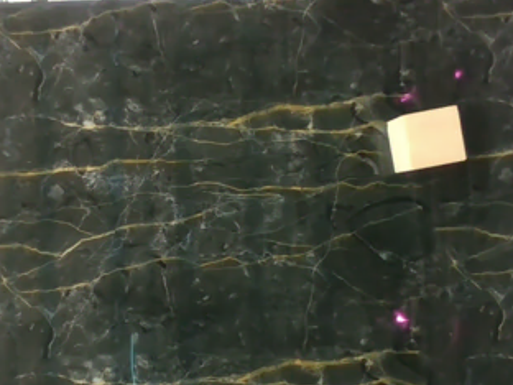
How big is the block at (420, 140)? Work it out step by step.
Real size: about 3.7 cm
Edges: (391, 146), (460, 132)
Apparent size = sqrt((460 - 391)^2 + (146 - 132)^2) = 70 px
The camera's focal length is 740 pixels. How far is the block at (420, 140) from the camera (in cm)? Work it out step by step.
Depth = focal length * real size / apparent size = 740 * 3.7 / 70 = 39.1 cm
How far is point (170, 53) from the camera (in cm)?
42.6
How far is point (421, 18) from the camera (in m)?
0.429
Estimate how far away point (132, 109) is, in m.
0.426
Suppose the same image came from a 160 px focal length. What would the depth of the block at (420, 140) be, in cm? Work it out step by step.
Depth = focal length * real size / apparent size = 160 * 3.7 / 70 = 8.5 cm
